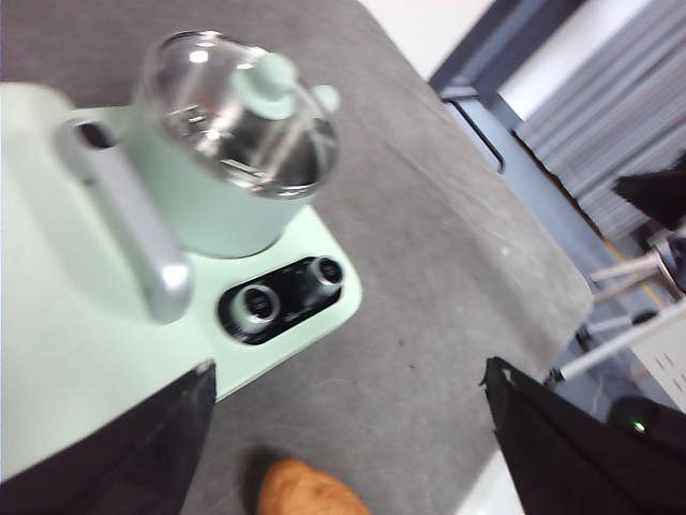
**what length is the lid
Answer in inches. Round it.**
6 inches

